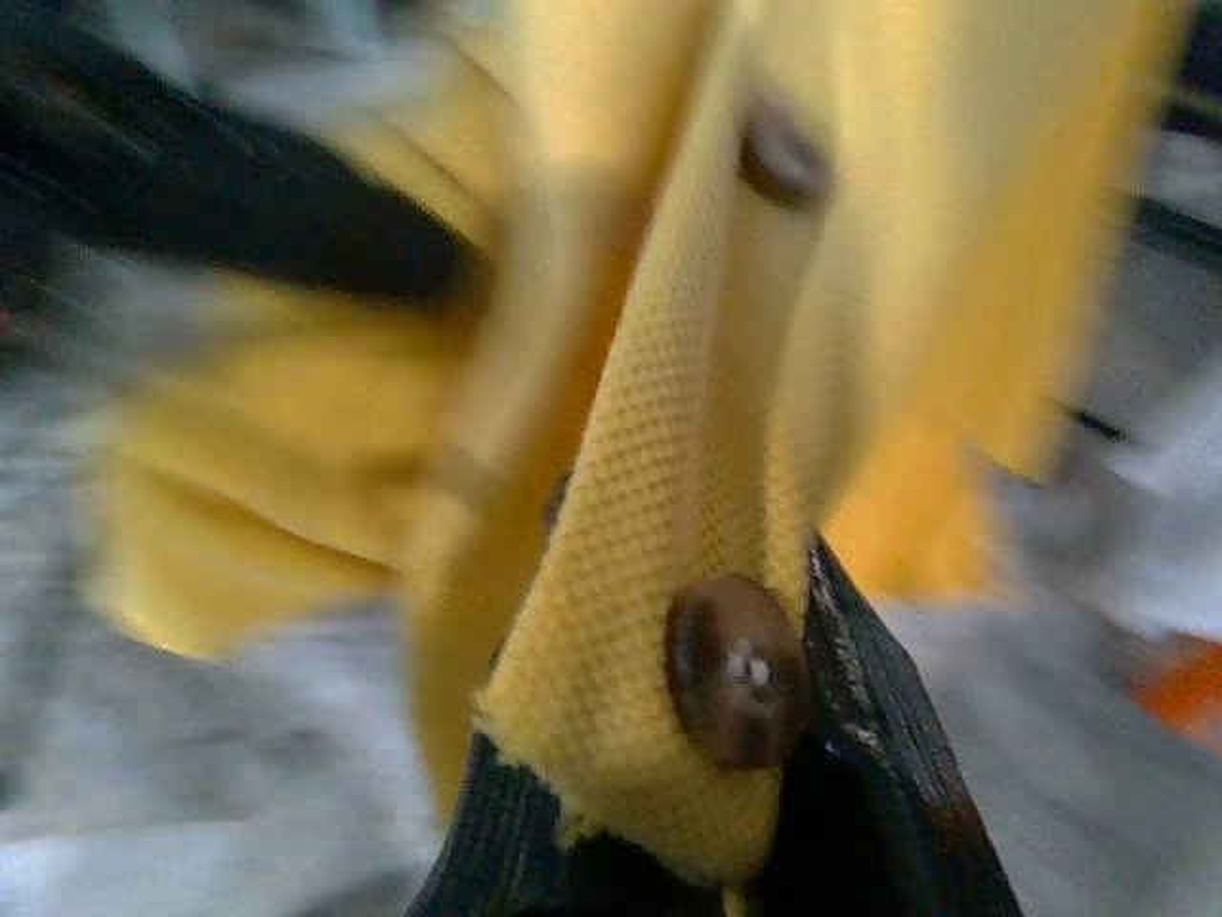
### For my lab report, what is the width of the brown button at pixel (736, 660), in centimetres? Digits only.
1.1

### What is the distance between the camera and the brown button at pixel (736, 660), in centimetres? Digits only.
6.1

